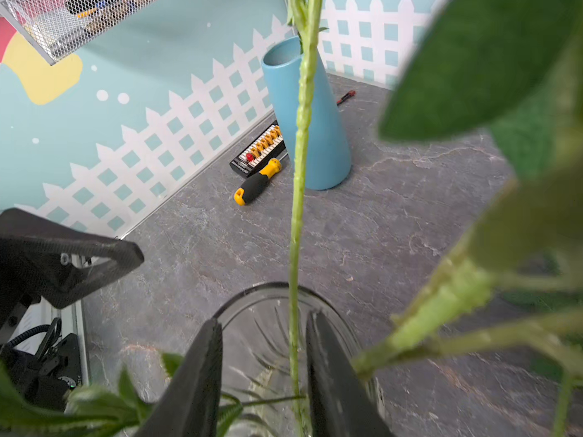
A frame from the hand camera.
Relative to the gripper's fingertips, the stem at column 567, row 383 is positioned 26.1 cm to the right, 16.0 cm down and 7.9 cm forward.
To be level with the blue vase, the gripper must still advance 33.3 cm.
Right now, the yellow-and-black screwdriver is 41.8 cm from the gripper tips.
